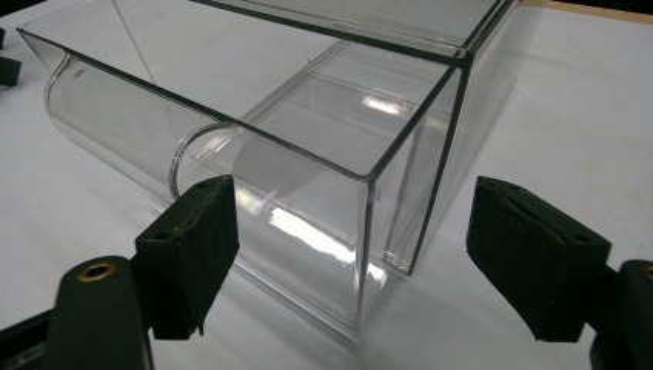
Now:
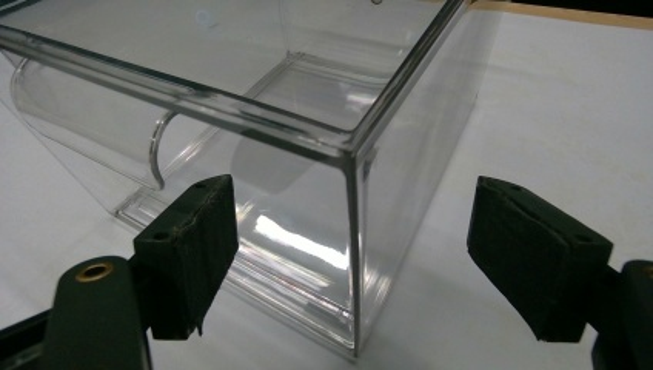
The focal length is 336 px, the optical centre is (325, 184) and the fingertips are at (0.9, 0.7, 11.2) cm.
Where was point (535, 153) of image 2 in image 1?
[568, 132]
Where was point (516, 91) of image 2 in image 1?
[553, 78]
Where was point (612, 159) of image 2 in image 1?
[640, 139]
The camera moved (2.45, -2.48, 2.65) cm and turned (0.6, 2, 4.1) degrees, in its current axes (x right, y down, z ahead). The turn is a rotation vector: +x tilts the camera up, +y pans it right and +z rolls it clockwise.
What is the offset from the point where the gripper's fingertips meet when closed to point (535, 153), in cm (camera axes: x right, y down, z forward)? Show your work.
Match in image 1: (568, 132)
Lens distortion: small
Corrected for the turn = (568, 132) rotated by (-0.6, -2, -4.1) degrees = (546, 120)
Shift in y = 120 - 153 = -33 px
Pixels from centre = 120 - 184 = -64 px
Depth = (focal length * move down - pixels from centre * move ahead) / shift = (336 * (-2.48) - (-64) * 2.65) / (-33) = (-833.28 - (-169.6)) / (-33) = -663.68 / (-33) = 20.1 cm
Right of the camera = (x - centre x) * depth / focal length = (535 - 325) * 20.1 / 336 = 12.6 cm
Down from the camera = (y - centre y) * depth / focal length = (153 - 184) * 20.1 / 336 = -1.9 cm
Offset = (right, down, depth) - fingertips = (12.6, -1.9, 20.1) - (0.9, 0.7, 11.2) = (11.7, -2.6, 8.9) cm
Would the fingertips close on that exact spot? no
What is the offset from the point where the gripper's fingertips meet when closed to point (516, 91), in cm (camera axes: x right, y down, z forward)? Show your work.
Match in image 1: (553, 78)
Lens distortion: small
Corrected for the turn = (553, 78) rotated by (-0.6, -2, -4.1) degrees = (528, 69)
Shift in y = 69 - 91 = -22 px
Pixels from centre = 69 - 184 = -115 px
Depth = (focal length * move down - pixels from centre * move ahead) / shift = (336 * (-2.48) - (-115) * 2.65) / (-22) = (-833.28 - (-304.75)) / (-22) = -528.53 / (-22) = 24.0 cm
Right of the camera ≈ 13.8 cm
Down from the camera ≈ -6.7 cm
Offset = (right, down, depth) - fingertips = (13.8, -6.7, 24.0) - (0.9, 0.7, 11.2) = (12.9, -7.4, 12.8) cm
Would the fingertips close on that exact spot? no
